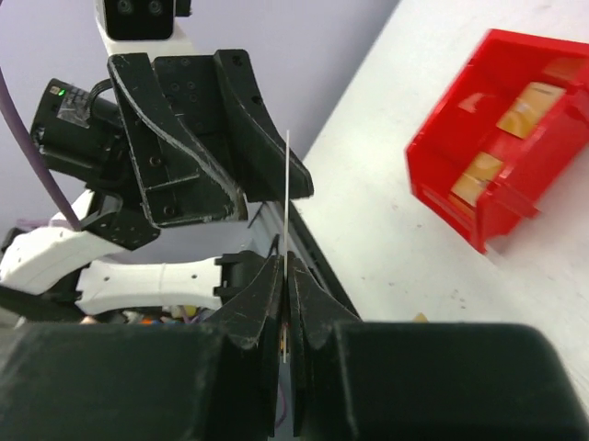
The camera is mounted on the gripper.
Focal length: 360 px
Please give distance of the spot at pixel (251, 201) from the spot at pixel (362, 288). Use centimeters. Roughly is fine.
31
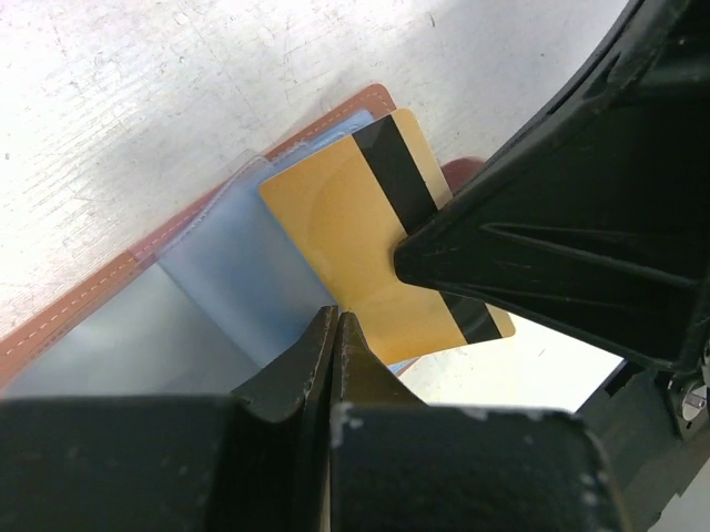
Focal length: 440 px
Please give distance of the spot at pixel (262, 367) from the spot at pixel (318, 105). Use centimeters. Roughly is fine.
9
